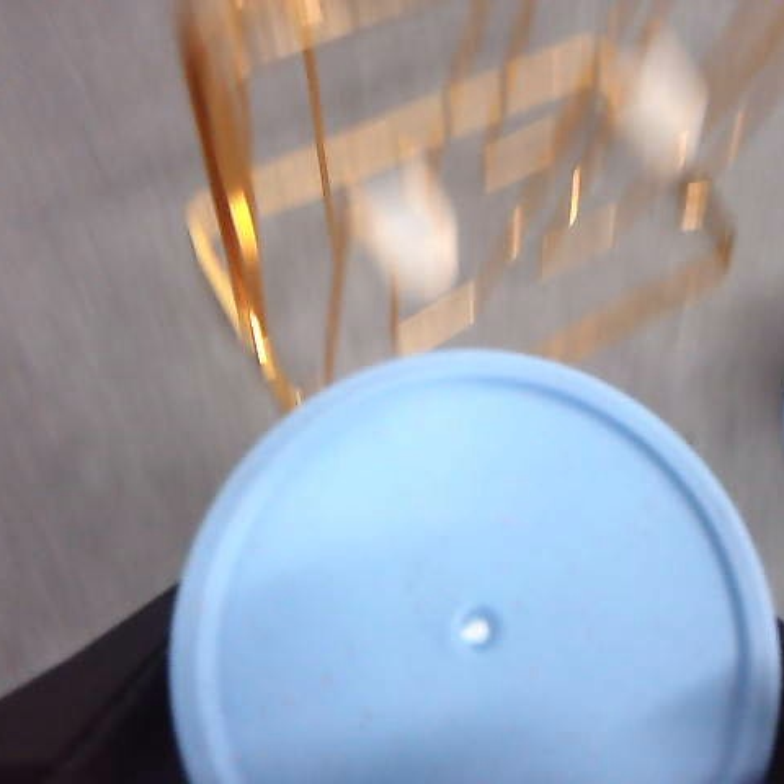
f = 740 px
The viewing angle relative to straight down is 19 deg.
